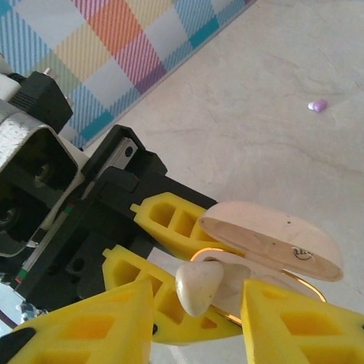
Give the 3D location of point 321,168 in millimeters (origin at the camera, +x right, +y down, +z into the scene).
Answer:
(197, -20, 411)

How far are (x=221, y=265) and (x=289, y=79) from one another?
1.572 ft

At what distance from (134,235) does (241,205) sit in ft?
0.25

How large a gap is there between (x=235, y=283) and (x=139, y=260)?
4.0 centimetres

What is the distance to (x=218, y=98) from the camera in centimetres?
55.8

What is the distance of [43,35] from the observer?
21.83 inches

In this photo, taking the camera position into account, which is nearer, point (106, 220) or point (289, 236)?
point (289, 236)

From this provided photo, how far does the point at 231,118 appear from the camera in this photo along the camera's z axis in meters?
0.52

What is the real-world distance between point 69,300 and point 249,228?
92mm

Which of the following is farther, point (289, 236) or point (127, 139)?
point (127, 139)

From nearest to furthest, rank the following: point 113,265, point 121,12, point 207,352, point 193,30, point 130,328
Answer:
point 130,328
point 113,265
point 207,352
point 121,12
point 193,30

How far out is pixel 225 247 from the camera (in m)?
0.12

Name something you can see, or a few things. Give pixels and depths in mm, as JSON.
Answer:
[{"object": "light purple earbud", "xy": [318, 105], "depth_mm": 449}]

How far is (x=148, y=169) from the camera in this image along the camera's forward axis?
17.2 centimetres

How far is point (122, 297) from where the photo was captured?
8.0cm

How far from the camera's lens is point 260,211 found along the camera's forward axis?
10.5 cm

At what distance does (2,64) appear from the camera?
107mm

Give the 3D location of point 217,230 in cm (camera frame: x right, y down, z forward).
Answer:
(1.4, 1.9, 11.8)
